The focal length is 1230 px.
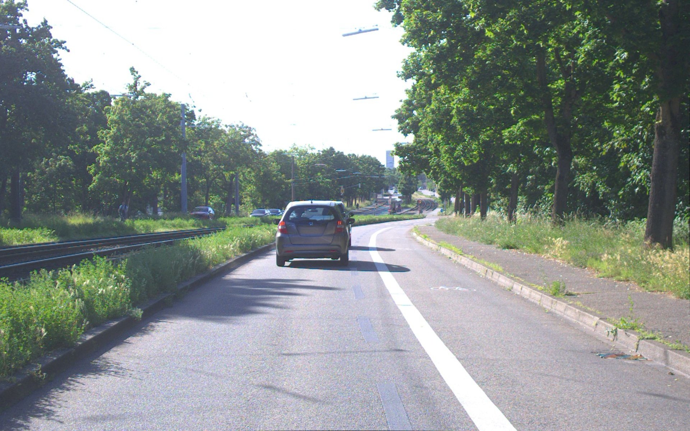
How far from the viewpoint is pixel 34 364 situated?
995 centimetres

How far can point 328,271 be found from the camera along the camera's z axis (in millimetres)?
25837

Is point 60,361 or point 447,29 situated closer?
point 60,361

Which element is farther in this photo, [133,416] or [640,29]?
[640,29]

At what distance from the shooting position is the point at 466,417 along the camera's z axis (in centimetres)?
858

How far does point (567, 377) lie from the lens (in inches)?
425

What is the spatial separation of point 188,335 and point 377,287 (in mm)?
7636

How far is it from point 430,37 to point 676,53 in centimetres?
1140

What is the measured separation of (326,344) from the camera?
1270 cm

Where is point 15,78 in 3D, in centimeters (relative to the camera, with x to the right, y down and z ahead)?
(-1433, -575, 5388)

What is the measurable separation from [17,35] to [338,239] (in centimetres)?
3460

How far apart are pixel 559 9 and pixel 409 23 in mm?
10140

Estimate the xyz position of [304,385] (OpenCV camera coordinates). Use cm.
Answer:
(-31, 140, 998)

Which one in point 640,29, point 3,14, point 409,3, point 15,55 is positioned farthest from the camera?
point 3,14

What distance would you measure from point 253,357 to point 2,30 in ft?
160

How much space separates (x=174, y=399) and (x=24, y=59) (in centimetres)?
4818

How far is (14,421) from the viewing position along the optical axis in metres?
8.38

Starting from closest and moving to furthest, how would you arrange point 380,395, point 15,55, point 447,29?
point 380,395, point 447,29, point 15,55

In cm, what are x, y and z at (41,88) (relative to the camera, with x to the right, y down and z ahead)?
(-1388, -562, 5668)

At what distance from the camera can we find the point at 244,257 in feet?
94.3

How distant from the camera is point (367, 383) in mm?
10148

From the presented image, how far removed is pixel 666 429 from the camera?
8.44 metres
